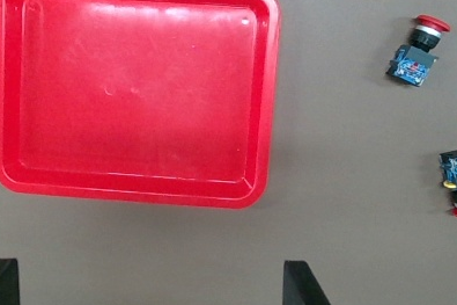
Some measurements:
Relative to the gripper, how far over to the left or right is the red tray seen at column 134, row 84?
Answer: Roughly 4.8 centimeters to the left for the red tray seen at column 134, row 84.
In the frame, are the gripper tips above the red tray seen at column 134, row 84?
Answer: No.
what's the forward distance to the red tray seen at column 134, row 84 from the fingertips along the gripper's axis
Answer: The red tray seen at column 134, row 84: 40.7 centimeters.
